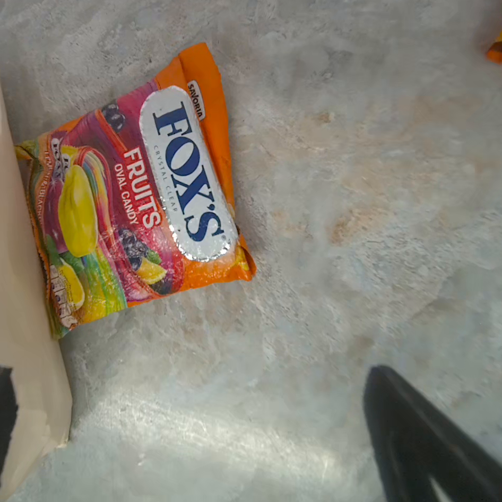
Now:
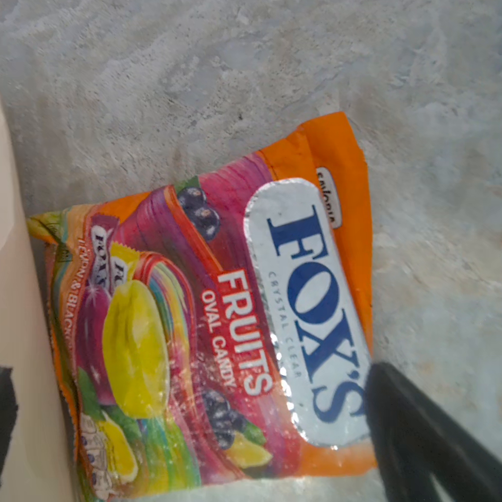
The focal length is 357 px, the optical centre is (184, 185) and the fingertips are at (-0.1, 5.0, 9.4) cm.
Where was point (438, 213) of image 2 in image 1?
[278, 106]
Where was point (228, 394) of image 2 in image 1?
[134, 229]
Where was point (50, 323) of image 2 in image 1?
[30, 211]
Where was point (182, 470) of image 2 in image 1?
[112, 291]
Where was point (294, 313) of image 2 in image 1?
[170, 170]
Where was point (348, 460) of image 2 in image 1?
[215, 269]
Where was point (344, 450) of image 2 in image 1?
[211, 261]
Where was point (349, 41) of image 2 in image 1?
out of view
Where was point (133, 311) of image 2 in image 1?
[74, 184]
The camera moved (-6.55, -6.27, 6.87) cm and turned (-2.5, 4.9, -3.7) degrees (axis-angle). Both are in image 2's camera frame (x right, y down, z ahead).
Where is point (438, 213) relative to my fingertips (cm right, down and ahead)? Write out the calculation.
Match in image 1: (278, 106)
Lens distortion: small
Without the rotation = (278, 106) rotated by (2.5, -4.9, 3.7) degrees = (252, 96)
Shift in x = 252 − 438 = -186 px
Pixels from centre = 252 − 184 = 68 px
Depth = (focal length × move right − pixels from centre × move ahead) / shift = (357 × (-6.55) − 68 × 6.87) / (-186) = (-2338.35 − 467.16) / (-186) = -2805.51 / (-186) = 15.1 cm
Right of the camera = (x − centre x) × depth / focal length = (438 − 184) × 15.1 / 357 = 10.7 cm
Down from the camera = (y − centre y) × depth / focal length = (213 − 185) × 15.1 / 357 = 1.2 cm
Offset = (right, down, depth) − fingertips = (10.7, 1.2, 15.1) − (-0.1, 5.0, 9.4) = (10.8, -3.8, 5.7) cm
Between the fingers? no
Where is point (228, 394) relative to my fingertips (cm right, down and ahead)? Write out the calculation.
Match in image 1: (134, 229)
Lens distortion: small
Without the rotation = (134, 229) rotated by (2.5, -4.9, 3.7) degrees = (100, 209)
Shift in y = 209 − 394 = -185 px
Pixels from centre = 209 − 185 = 24 px
Depth = (focal length × move down − pixels from centre × move ahead) / shift = (357 × (-6.27) − 24 × 6.87) / (-185) = (-2238.39 − 164.88) / (-185) = -2403.27 / (-185) = 13.0 cm
Right of the camera ≈ 1.6 cm
Down from the camera ≈ 7.1 cm
Offset = (right, down, depth) − fingertips = (1.6, 7.1, 13.0) − (-0.1, 5.0, 9.4) = (1.7, 2.1, 3.6) cm
Between the fingers? no
